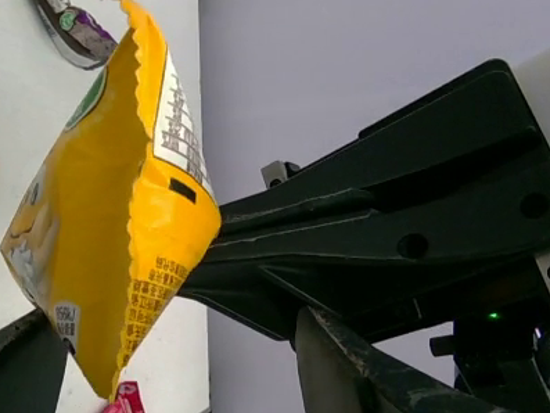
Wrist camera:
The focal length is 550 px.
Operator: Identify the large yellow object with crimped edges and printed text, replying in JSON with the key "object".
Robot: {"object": "snack packet"}
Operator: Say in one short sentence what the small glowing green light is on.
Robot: The green light is on a black device at the right side of the photo.
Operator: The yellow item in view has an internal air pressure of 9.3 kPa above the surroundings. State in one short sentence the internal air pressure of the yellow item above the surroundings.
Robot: Its internal air pressure is 9.3 kPa above the surroundings.
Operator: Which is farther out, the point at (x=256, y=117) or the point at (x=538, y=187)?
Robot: the point at (x=256, y=117)
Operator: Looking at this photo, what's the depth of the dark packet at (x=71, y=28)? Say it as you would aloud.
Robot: twenty inches
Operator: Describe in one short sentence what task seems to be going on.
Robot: A robot gripper seems to be handling a snack packet.
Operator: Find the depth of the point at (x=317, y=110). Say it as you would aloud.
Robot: thirty-four inches
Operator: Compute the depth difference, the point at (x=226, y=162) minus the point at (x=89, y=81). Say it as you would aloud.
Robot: thirteen inches
